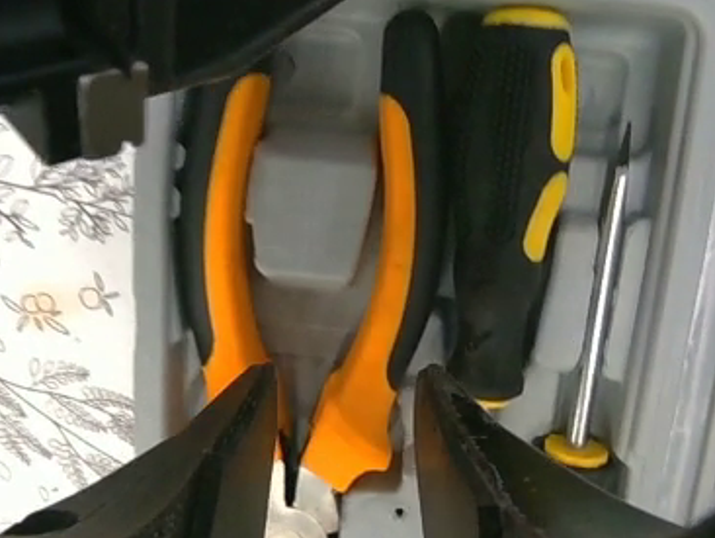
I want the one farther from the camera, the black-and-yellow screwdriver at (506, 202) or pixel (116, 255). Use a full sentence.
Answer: Of the black-and-yellow screwdriver at (506, 202) and pixel (116, 255), the more distant from the viewpoint is pixel (116, 255).
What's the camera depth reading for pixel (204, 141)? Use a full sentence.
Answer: Pixel (204, 141) has a depth from the camera of 16.6cm.
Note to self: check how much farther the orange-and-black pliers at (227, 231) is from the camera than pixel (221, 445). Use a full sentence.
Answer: The depth of the orange-and-black pliers at (227, 231) exceeds that of pixel (221, 445) by 6.7cm.
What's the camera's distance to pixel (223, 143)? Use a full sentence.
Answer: From the look of it, pixel (223, 143) is 16.5cm from the camera.
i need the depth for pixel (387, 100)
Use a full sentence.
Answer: From the lens, pixel (387, 100) is about 16.1cm away.
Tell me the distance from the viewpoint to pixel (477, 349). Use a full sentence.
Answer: Along the camera's viewing axis, pixel (477, 349) is 16.7cm out.
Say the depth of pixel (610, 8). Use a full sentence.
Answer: From the look of it, pixel (610, 8) is 15.7cm from the camera.
